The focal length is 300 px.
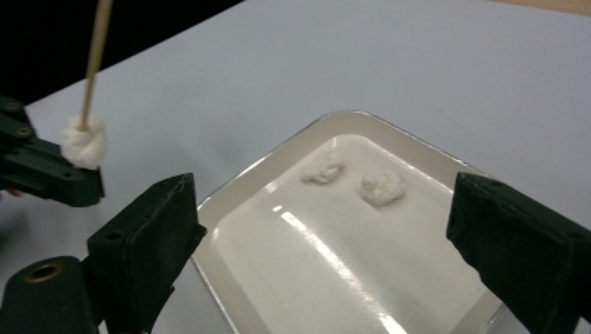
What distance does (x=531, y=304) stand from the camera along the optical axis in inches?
2.60

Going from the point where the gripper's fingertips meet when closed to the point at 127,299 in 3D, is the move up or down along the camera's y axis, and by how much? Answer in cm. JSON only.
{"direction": "down", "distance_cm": 2.0}

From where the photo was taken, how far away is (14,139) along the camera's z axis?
0.154 metres

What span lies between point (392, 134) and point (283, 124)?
0.094 m

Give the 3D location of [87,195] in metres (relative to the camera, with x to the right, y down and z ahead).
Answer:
(-0.105, 0.015, 0.152)

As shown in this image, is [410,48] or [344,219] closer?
[344,219]

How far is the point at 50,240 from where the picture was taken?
0.746ft

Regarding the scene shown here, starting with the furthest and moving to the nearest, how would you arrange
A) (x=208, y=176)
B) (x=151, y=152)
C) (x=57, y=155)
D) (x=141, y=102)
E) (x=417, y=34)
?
1. (x=141, y=102)
2. (x=417, y=34)
3. (x=151, y=152)
4. (x=208, y=176)
5. (x=57, y=155)

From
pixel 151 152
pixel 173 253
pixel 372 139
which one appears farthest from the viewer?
pixel 151 152

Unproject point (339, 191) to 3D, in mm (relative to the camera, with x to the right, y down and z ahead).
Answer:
(29, 16, 196)

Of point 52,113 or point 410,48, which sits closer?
point 410,48

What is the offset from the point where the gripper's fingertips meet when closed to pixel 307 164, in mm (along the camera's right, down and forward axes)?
(0, -8, 105)

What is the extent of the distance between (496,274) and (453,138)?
0.497ft

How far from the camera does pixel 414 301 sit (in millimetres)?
145

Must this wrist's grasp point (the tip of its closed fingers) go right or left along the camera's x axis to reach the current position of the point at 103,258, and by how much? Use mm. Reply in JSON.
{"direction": "left", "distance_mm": 46}

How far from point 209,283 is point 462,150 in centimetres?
17.5

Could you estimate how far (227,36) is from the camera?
40.3 cm

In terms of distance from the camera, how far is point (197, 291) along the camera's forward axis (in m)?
0.175

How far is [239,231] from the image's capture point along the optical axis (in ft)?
0.636

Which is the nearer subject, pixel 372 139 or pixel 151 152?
pixel 372 139

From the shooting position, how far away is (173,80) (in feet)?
1.164

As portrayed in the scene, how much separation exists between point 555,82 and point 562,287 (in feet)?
0.750

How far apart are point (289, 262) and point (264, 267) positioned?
15 mm

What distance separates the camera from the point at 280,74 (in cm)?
31.2

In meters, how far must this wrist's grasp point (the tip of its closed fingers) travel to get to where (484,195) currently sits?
0.053

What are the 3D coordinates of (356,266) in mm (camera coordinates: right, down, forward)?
(33, 54, 162)

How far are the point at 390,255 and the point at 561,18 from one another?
11.06 inches
